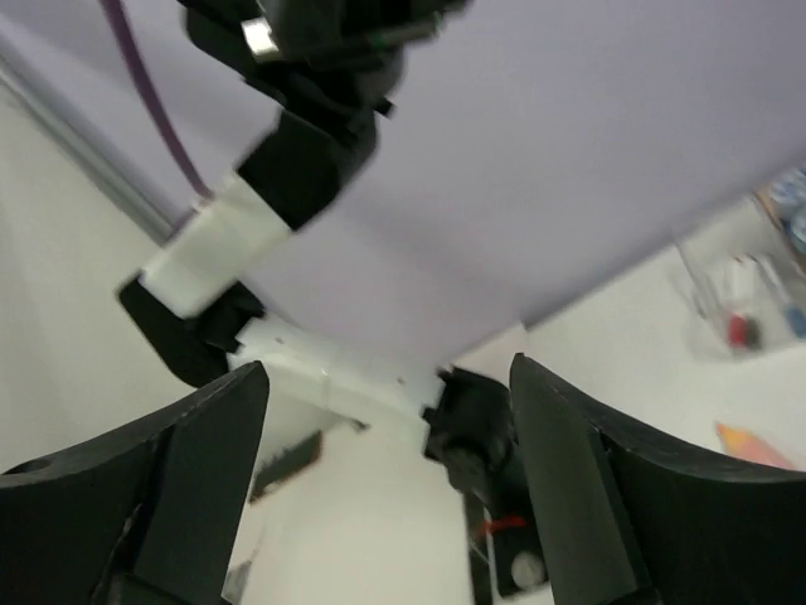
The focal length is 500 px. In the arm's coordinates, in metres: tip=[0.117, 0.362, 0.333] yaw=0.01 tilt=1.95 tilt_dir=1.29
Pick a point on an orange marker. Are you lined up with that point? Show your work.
Orange marker: at (739, 444)
Where the gripper would land if lowered vertically: below the picture
Offset right in the picture ~ 0.105 m
Offset up in the picture ~ 0.182 m
Picture right, in the arm's axes = (cos(yaw), sin(yaw)) = (cos(0.01), sin(0.01)) = (1.000, 0.010)
Picture up, in the arm's axes = (-sin(yaw), cos(yaw)) = (-0.010, 1.000)
Move = offset right * picture right + offset up * picture up = 0.105 * (1.000, 0.010) + 0.182 * (-0.010, 1.000) = (0.103, 0.183) m
New position = tip + move = (0.117, 0.362) + (0.103, 0.183) = (0.220, 0.545) m
Distance to move = sqrt(0.103**2 + 0.183**2) = 0.210 m
Lined up (within 0.02 m)? 0.210 >= 0.02, so no
